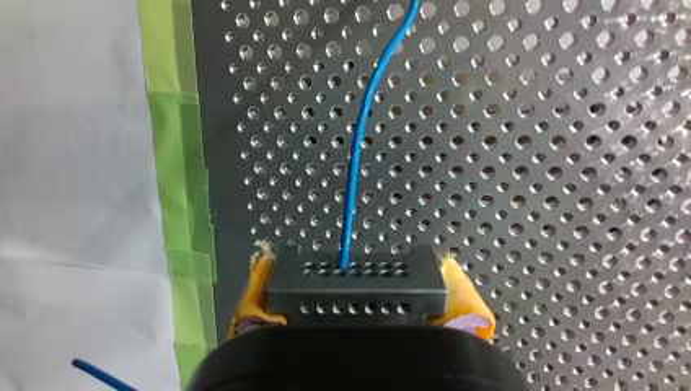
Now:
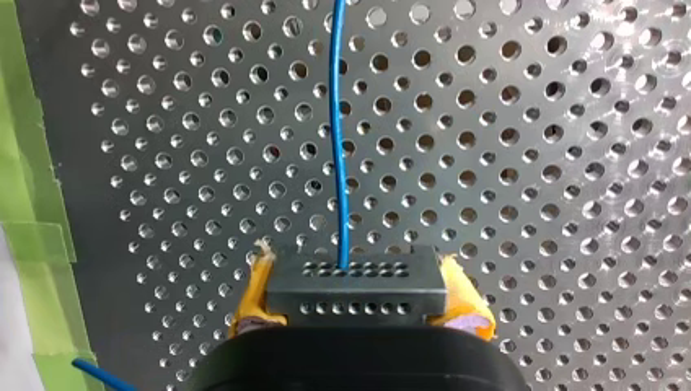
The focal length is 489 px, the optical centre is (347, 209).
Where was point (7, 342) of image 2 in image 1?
[154, 333]
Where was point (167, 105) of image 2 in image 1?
[298, 182]
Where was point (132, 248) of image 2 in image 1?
hidden
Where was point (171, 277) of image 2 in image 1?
hidden
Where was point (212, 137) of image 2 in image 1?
[327, 207]
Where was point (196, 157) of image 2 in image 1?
[313, 219]
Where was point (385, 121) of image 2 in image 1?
[455, 210]
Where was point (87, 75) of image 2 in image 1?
[244, 158]
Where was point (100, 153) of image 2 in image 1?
[245, 210]
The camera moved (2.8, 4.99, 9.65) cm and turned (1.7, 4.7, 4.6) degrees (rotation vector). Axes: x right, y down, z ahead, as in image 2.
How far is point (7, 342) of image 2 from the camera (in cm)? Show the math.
Same point in image 1: (154, 333)
Lens distortion: small
With the camera's turn undone = (154, 333) rotated by (-1.7, -4.7, -4.6) degrees = (116, 371)
Shift in x = 116 − 7 = 109 px
Pixels from centre = 116 − 347 = -231 px
Depth = (focal length × move right − pixels from centre × move ahead) ÷ shift = (489 × 2.8 − (-231) × 9.65) ÷ 109 = (1369.2 − (-2229.15)) ÷ 109 = 3598.35 ÷ 109 = 33.0 cm
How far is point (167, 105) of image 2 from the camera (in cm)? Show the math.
Same point in image 1: (298, 182)
Lens distortion: small
With the camera's turn undone = (298, 182) rotated by (-1.7, -4.7, -4.6) degrees = (256, 202)
Shift in y = 202 − 105 = 97 px
Pixels from centre = 202 − 209 = -7 px
Depth = (focal length × move down − pixels from centre × move ahead) ÷ shift = (489 × 4.99 − (-7) × 9.65) ÷ 97 = (2440.11 − (-67.55)) ÷ 97 = 2507.66 ÷ 97 = 25.9 cm
